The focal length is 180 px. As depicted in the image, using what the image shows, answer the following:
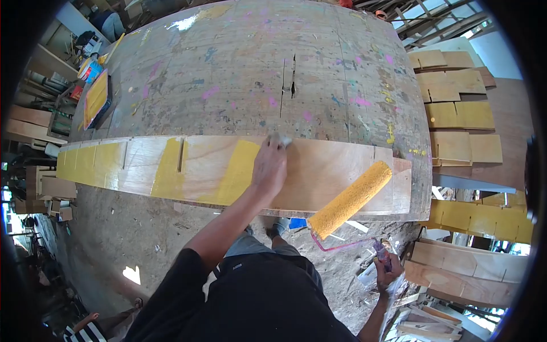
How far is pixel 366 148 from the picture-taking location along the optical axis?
0.468 meters

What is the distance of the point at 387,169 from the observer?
0.346 meters

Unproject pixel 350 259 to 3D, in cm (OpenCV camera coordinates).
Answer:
(68.8, 71.1, 130.0)

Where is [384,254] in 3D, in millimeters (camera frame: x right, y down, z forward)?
(301, 204, 363)

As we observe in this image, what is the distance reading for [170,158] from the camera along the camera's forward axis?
488mm

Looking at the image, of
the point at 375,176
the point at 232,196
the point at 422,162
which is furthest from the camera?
the point at 422,162

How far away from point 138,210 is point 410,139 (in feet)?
7.080

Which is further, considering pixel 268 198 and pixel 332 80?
pixel 332 80

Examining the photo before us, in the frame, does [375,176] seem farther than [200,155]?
No

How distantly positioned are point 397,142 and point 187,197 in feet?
2.529

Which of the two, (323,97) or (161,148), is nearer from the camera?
(161,148)

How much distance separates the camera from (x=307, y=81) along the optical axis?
1.894ft

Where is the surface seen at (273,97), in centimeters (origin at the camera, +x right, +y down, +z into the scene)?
(1.0, -28.8, 58.0)

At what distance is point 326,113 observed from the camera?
56.6cm

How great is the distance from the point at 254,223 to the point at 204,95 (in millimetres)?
1059

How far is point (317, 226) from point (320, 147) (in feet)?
0.744

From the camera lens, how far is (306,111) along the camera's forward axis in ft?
1.867

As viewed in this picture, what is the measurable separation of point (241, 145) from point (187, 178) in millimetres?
190

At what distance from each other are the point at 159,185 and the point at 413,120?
40.09 inches

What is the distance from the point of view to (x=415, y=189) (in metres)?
0.529

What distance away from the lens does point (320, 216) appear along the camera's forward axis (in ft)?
1.194

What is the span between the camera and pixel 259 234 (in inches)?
54.07

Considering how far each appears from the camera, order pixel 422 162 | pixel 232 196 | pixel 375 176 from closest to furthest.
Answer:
pixel 375 176
pixel 232 196
pixel 422 162
